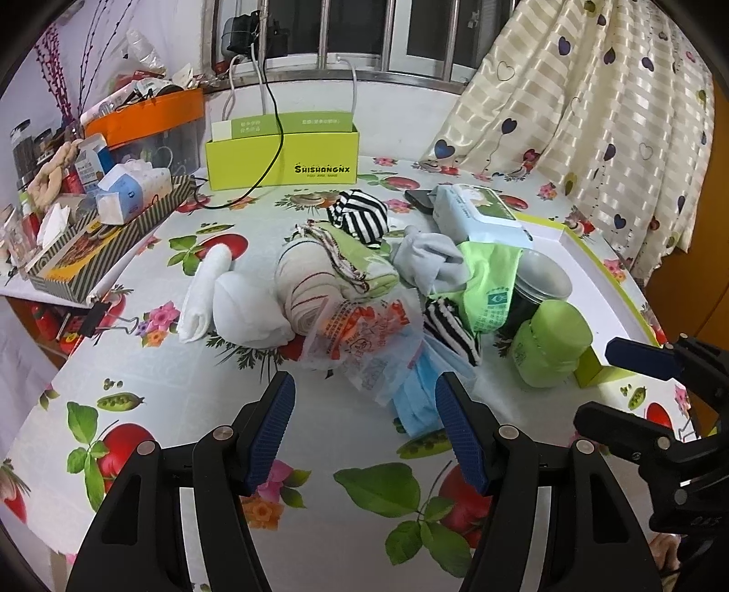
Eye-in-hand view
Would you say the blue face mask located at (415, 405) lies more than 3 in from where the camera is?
Yes.
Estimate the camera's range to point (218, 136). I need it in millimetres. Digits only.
367
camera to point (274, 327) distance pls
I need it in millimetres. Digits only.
180
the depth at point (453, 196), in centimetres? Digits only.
30.2
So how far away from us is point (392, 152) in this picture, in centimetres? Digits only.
59.1
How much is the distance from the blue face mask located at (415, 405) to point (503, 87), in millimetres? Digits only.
672
